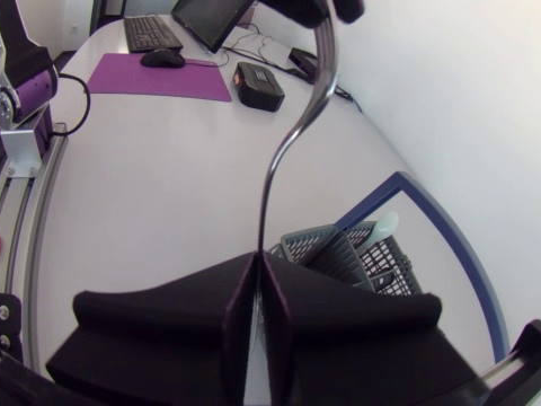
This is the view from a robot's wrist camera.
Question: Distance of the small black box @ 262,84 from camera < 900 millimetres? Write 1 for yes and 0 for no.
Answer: 1

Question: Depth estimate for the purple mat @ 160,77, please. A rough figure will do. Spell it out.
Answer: Five hundred thirty millimetres.

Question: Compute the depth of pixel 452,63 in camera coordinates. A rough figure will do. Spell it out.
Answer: Five hundred forty-seven millimetres.

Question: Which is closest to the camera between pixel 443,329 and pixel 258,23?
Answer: Pixel 443,329.

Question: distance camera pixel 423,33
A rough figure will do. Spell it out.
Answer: Six hundred seven millimetres.

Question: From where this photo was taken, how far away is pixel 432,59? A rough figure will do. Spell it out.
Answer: Six hundred seven millimetres.

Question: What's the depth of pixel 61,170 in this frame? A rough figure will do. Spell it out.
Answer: Two hundred eighty-three millimetres.

